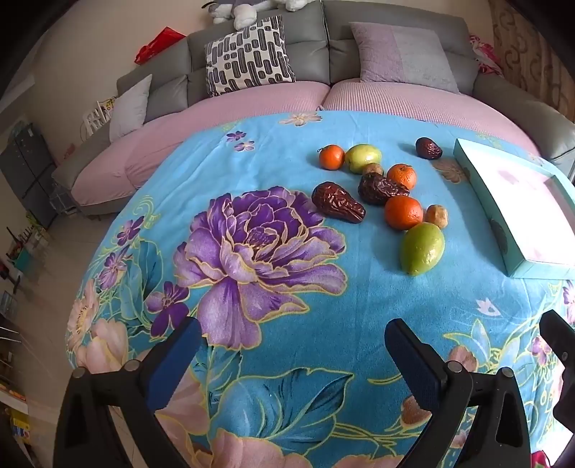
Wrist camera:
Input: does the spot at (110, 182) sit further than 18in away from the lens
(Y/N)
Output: Y.
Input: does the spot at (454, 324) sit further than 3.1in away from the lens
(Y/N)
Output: Y.
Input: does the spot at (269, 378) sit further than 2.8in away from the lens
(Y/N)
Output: Y.
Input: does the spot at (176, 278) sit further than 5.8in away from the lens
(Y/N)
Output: Y.
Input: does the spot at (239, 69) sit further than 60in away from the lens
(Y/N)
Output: N.
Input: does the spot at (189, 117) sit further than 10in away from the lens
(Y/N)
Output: Y.
